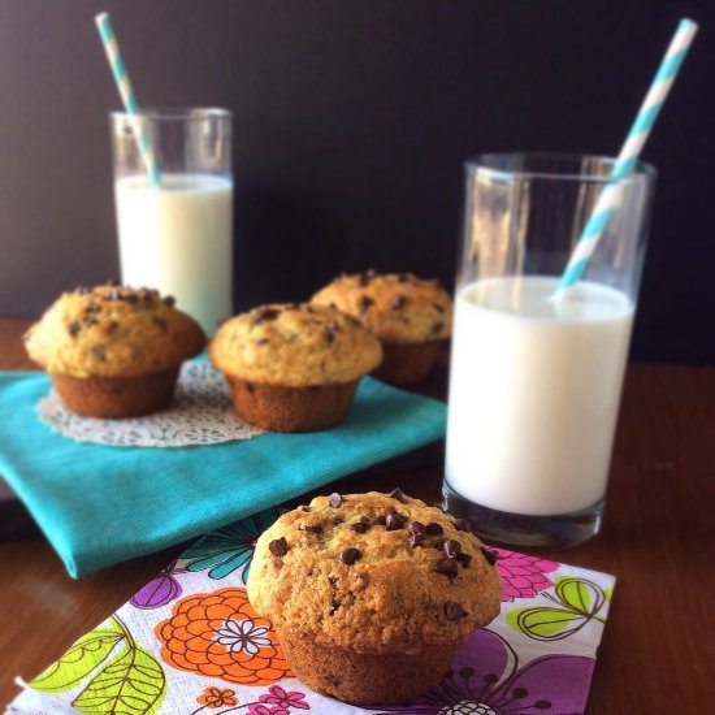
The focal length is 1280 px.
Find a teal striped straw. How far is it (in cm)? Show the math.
Pixel: (629, 152)
Edges: (557, 293), (689, 20)
Apparent size = sqrt((689 - 557)^2 + (293 - 20)^2) = 303 px
Actual size: about 11.0 cm
Depth = focal length * actual size / apparent size = 1280 * 11.0 / 303 = 46.5 cm
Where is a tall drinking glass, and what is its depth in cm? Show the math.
Pixel: (541, 345)
Edges: (521, 544), (557, 157)
Apparent size = sqrt((557 - 521)^2 + (544 - 157)^2) = 389 px
Actual size: about 14.8 cm
Depth = focal length * actual size / apparent size = 1280 * 14.8 / 389 = 48.7 cm
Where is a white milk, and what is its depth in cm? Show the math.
Pixel: (534, 394)
Edges: (519, 511), (550, 280)
Apparent size = sqrt((550 - 519)^2 + (511 - 280)^2) = 233 px
Actual size: about 9.0 cm
Depth = focal length * actual size / apparent size = 1280 * 9.0 / 233 = 49.4 cm
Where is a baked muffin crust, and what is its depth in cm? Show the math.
Pixel: (373, 573)
Edges: (251, 566), (501, 589)
Apparent size = sqrt((501 - 251)^2 + (589 - 566)^2) = 251 px
Actual size: about 8.1 cm
Depth = focal length * actual size / apparent size = 1280 * 8.1 / 251 = 41.3 cm
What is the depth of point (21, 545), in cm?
49.9
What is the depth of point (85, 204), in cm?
76.2
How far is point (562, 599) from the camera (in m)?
0.463
